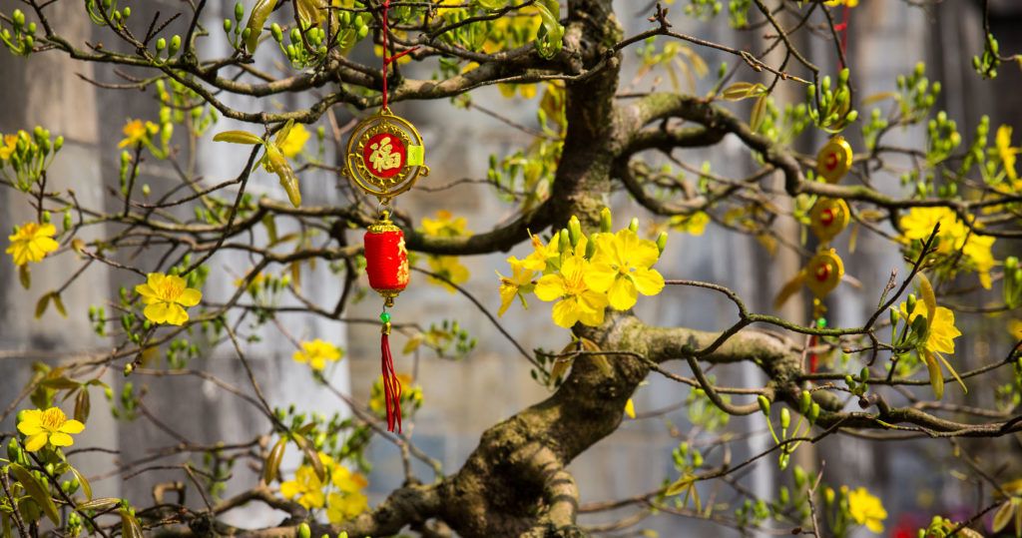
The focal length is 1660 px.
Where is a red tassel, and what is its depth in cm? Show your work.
Pixel: (389, 382)
Edges: (384, 325), (398, 432)
Size in pixels = sqrt((398 - 384)^2 + (432 - 325)^2) = 108 px
True size: about 6.6 cm
Distance from the camera = focal length * true size / size in pixels = 1660 * 6.6 / 108 = 101.4 cm
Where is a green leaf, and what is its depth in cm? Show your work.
Pixel: (36, 492)
Edges: (13, 463), (59, 525)
Size in pixels = sqrt((59 - 13)^2 + (525 - 463)^2) = 77 px
True size: about 4.1 cm
Distance from the camera = focal length * true size / size in pixels = 1660 * 4.1 / 77 = 88.4 cm
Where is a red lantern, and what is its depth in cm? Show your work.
Pixel: (386, 259)
Edges: (383, 215), (391, 304)
Size in pixels = sqrt((391 - 383)^2 + (304 - 215)^2) = 89 px
True size: about 5.3 cm
Distance from the camera = focal length * true size / size in pixels = 1660 * 5.3 / 89 = 98.9 cm
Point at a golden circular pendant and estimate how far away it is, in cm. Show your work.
Pixel: (385, 156)
Edges: (384, 110), (385, 200)
Size in pixels = sqrt((385 - 384)^2 + (200 - 110)^2) = 90 px
True size: about 5.3 cm
Distance from the camera = focal length * true size / size in pixels = 1660 * 5.3 / 90 = 97.8 cm
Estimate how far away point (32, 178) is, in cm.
105.4
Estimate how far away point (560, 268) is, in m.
0.90
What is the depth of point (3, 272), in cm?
117.6
